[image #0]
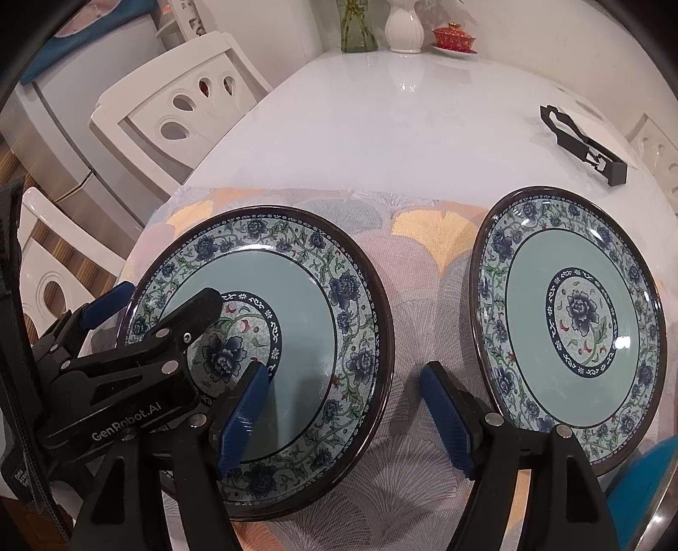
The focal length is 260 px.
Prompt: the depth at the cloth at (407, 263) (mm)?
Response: The camera is 138 mm from the cloth at (407, 263).

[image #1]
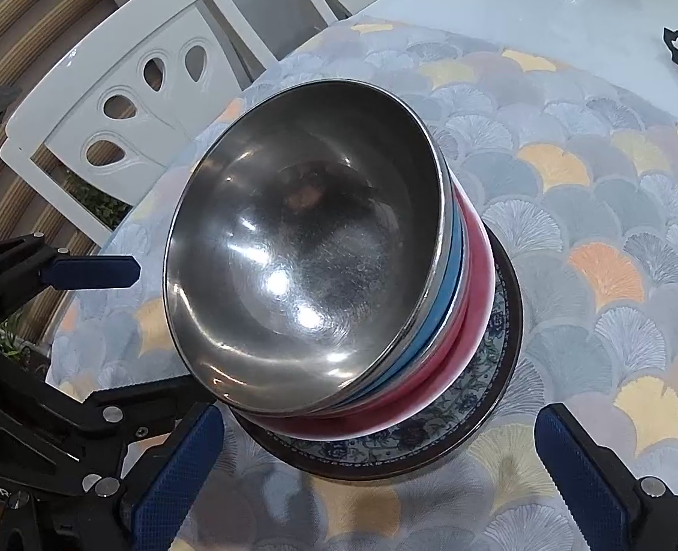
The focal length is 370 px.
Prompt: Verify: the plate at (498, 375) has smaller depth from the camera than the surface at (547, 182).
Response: yes

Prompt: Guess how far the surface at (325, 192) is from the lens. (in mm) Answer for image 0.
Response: The camera is 171 mm from the surface at (325, 192).

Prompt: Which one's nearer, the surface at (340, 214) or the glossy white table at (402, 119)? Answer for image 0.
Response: The surface at (340, 214) is nearer the lens.

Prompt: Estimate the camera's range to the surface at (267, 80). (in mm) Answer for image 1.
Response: Roughly 351 mm from the viewpoint.

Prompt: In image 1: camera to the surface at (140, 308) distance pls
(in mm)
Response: I'd say 271 mm.

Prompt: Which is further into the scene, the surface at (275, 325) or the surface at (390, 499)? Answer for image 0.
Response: It would be the surface at (275, 325).

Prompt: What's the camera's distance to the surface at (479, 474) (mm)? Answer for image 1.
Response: Roughly 153 mm.

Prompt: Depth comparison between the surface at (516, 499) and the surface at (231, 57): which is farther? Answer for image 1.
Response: I'd go with the surface at (231, 57).

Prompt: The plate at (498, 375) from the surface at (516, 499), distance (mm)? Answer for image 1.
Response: Approximately 67 mm.

